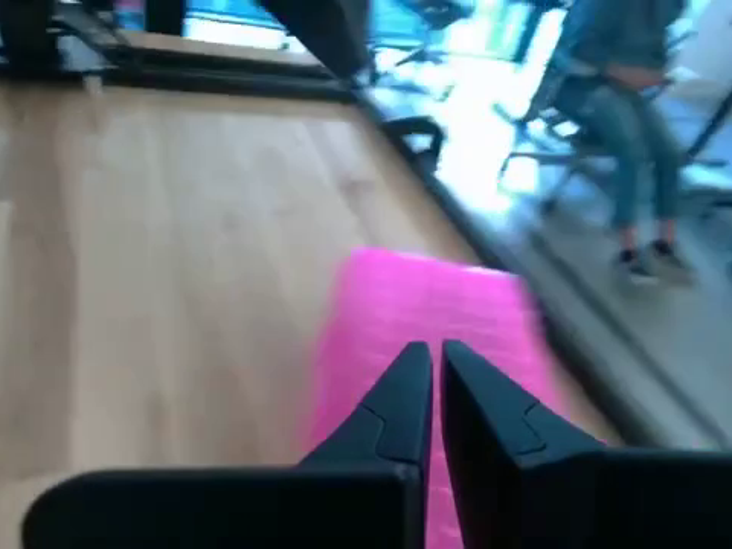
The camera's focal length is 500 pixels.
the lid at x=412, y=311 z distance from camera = 10.8 inches
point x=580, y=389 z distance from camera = 13.9 inches
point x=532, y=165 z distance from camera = 114.6 inches
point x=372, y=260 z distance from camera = 11.9 inches
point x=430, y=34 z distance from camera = 132.7 inches
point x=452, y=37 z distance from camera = 140.1 inches
